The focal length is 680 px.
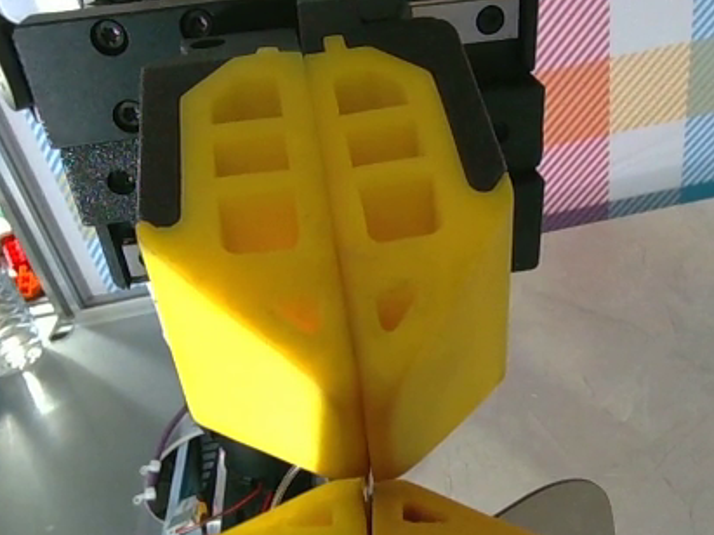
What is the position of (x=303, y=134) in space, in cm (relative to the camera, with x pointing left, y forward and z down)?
(0.8, 9.6, -1.9)

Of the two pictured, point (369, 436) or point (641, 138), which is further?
point (641, 138)

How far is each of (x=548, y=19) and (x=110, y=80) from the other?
64.8 centimetres

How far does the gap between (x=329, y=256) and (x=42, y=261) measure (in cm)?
76.6

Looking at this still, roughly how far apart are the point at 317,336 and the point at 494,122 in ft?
0.28

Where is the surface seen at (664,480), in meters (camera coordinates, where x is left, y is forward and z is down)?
(-0.213, 0.470, 0.147)

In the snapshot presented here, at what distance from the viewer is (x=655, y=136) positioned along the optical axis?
768 mm

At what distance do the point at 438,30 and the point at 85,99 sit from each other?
0.07 meters

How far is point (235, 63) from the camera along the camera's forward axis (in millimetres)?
106

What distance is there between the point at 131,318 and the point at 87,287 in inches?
3.32

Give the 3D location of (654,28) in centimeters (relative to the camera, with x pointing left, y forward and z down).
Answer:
(-30.8, 70.2, -24.8)

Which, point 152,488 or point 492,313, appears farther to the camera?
point 152,488

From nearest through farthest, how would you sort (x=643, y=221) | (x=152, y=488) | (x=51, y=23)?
(x=51, y=23), (x=152, y=488), (x=643, y=221)

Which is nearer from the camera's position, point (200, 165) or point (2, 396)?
point (200, 165)

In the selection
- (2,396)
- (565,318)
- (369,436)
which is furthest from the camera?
(2,396)

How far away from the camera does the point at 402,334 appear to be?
77 mm

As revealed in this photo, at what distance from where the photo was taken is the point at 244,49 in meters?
0.11

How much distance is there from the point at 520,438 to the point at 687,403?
131mm

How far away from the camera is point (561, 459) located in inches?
19.69

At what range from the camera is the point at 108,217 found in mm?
146

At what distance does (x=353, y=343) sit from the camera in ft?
0.25

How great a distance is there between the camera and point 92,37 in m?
0.12

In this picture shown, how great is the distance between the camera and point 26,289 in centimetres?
85.2
